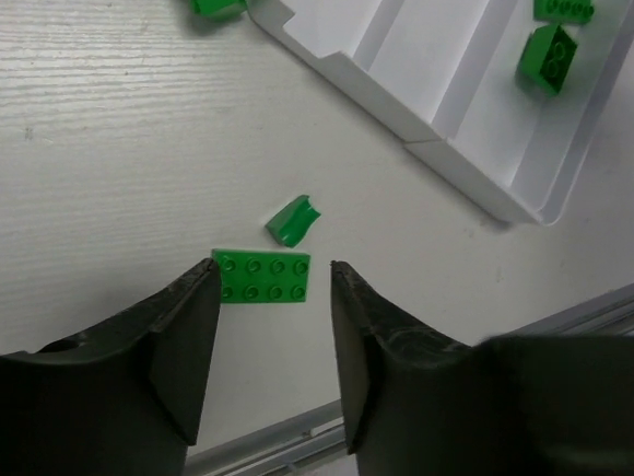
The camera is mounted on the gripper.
Query: Project the fingertip-to-flat green plate at <262, 278> vector onto the approach axis: how long is it? In millimetres, please.
Result: Approx. 59 mm
Query: Based on this wrist cam shot, is the flat green plate at <262, 278> left of where the TCP is now? True or false?
Result: True
